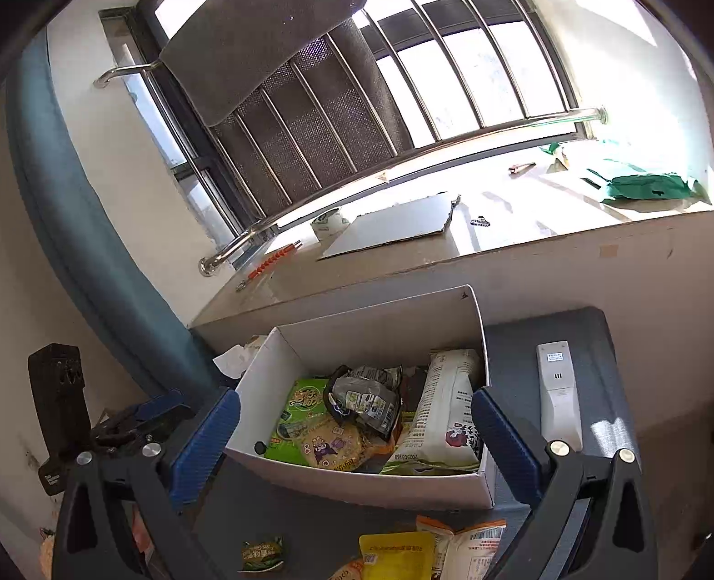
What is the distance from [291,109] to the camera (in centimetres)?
68.1

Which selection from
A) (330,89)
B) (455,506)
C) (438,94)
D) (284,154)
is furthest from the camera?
(284,154)

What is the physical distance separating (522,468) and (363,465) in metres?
0.262

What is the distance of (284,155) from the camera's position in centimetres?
78.6

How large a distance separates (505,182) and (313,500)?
63.9 cm

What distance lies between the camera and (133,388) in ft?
2.482

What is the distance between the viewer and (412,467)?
0.577 feet

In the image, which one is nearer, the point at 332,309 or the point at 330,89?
the point at 332,309

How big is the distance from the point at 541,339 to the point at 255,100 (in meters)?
0.926

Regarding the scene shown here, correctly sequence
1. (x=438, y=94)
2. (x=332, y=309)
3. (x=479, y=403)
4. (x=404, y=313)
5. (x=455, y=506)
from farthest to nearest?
(x=438, y=94) → (x=332, y=309) → (x=404, y=313) → (x=455, y=506) → (x=479, y=403)

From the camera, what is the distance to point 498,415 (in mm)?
81

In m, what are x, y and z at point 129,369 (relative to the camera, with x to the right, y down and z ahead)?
(-0.636, 0.209, 0.565)

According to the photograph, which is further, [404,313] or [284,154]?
[284,154]

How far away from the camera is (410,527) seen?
19.8 centimetres

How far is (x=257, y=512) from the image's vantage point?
26.9 cm

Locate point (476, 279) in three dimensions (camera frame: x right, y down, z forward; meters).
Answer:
(0.157, -0.015, 0.347)

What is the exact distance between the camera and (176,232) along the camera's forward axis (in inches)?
28.55

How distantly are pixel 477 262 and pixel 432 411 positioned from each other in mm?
203

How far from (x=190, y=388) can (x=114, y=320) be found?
0.881ft

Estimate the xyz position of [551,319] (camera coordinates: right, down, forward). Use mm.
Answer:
(277, 37, 326)

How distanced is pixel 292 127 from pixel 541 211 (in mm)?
700

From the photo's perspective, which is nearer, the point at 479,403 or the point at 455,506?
the point at 479,403

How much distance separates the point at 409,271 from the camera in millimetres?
377
